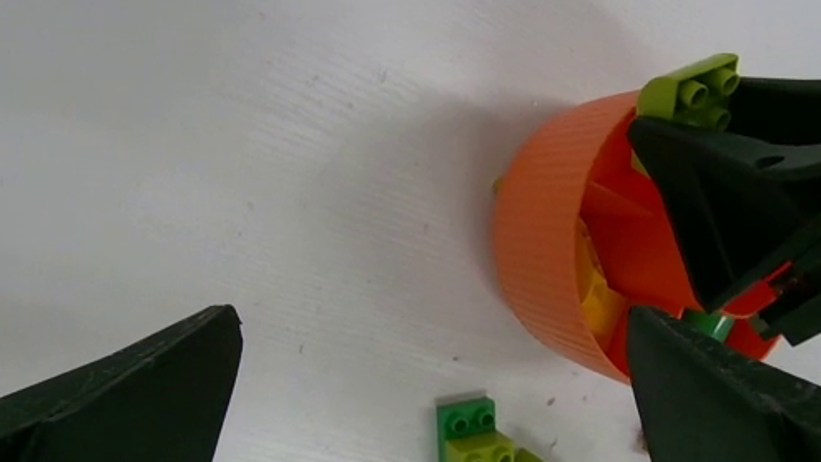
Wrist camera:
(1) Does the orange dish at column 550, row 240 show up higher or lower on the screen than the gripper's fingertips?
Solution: higher
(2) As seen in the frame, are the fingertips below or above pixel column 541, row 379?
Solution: above
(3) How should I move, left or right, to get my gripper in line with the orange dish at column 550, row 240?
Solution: right
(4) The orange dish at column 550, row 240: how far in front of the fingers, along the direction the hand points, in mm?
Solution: 99
